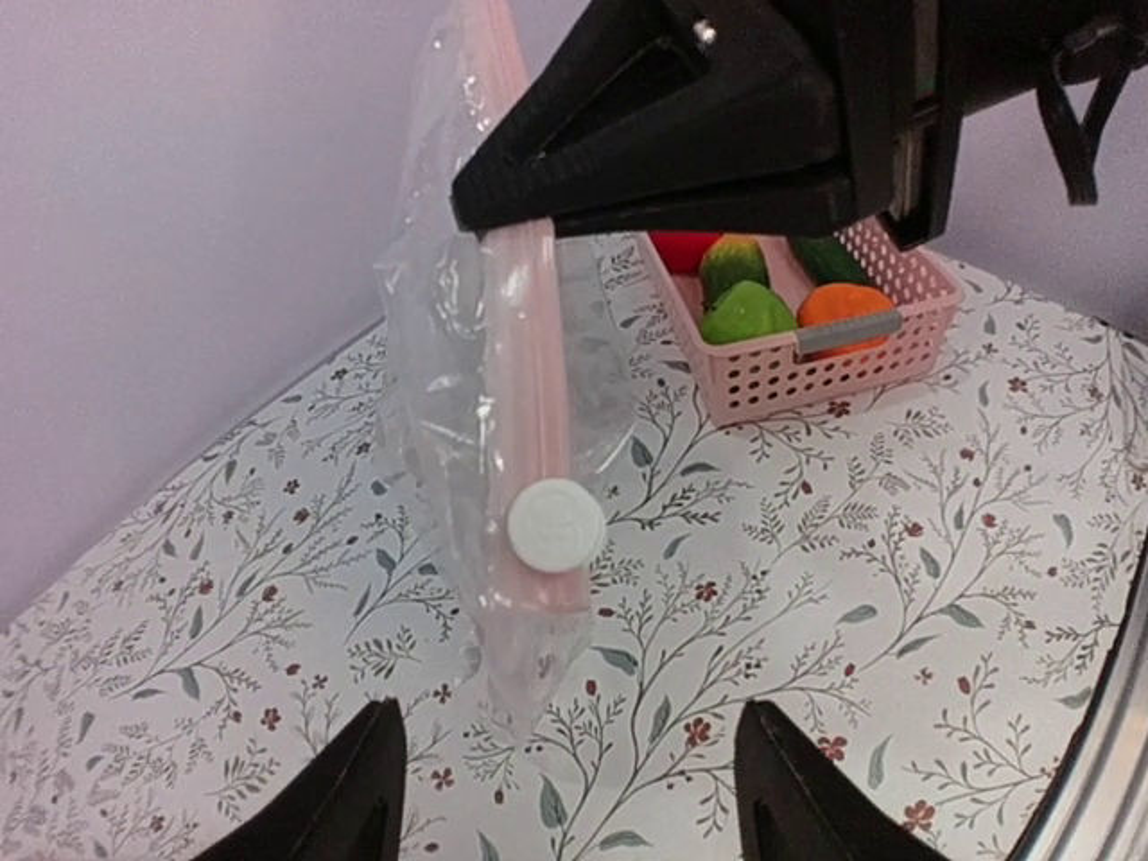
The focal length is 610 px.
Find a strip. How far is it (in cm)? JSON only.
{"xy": [530, 359], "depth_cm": 11.2}
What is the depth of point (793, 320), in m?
0.417
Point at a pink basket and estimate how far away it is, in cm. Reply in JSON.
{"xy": [897, 350], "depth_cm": 40.4}
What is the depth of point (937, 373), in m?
0.431
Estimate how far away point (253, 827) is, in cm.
5.5
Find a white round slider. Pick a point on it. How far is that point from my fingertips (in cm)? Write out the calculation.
Where the fingertips would meet: pixel (570, 731), depth ≈ 9.4 cm
White round slider: pixel (558, 524), depth ≈ 10.1 cm
Ahead = object depth - fingertip depth = 10.1 - 9.4 = 0.7 cm
Right of the fingertips ≈ -0.2 cm
Down from the fingertips ≈ -3.5 cm
Distance = sqrt(ahead^2 + right^2 + down^2) = sqrt(0.7^2 + (-0.2)^2 + (-3.5)^2) = 3.6 cm
